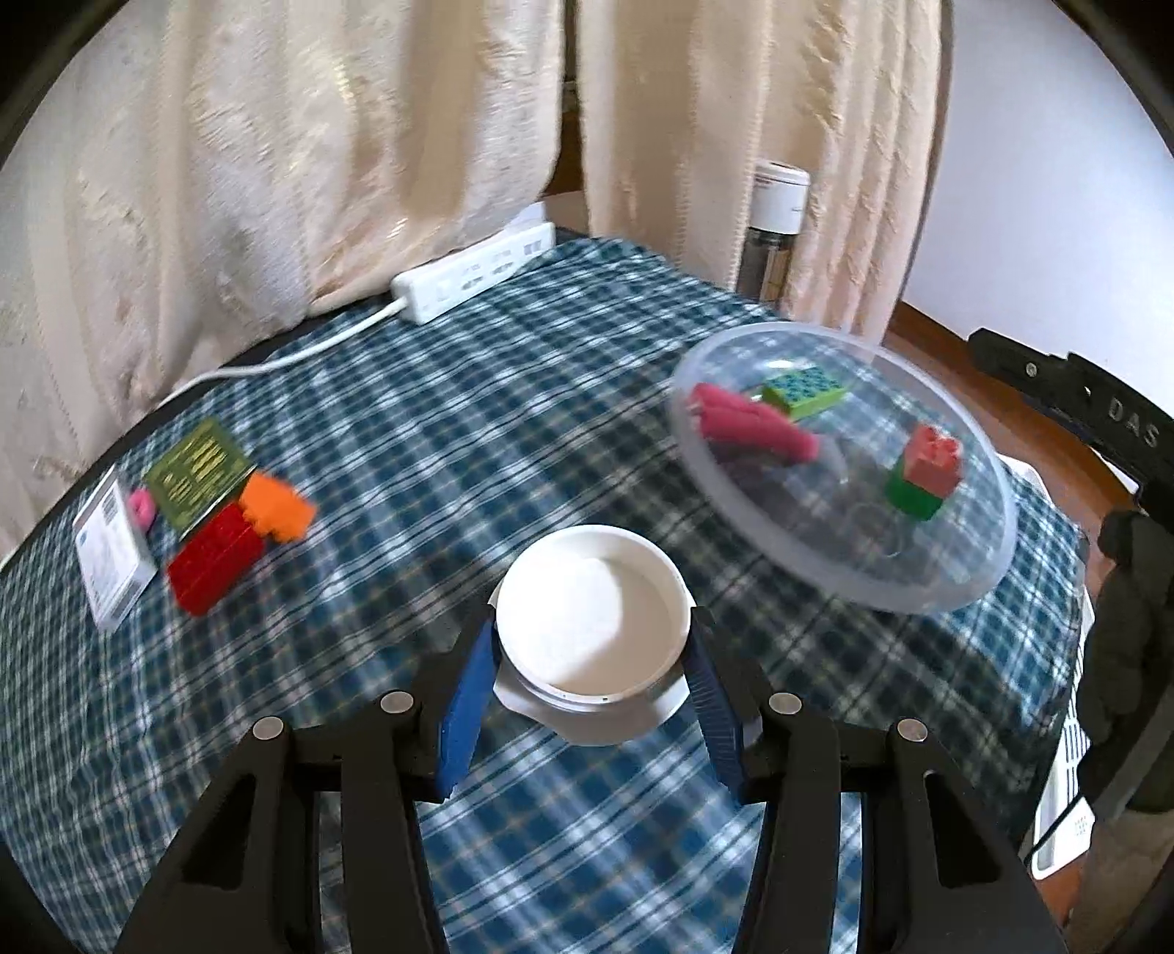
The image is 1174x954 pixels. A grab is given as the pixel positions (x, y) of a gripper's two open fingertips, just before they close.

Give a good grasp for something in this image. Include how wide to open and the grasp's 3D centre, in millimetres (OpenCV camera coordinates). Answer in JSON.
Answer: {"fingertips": [[881, 462], [954, 500]], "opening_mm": 56, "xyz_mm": [197, -9, 217]}

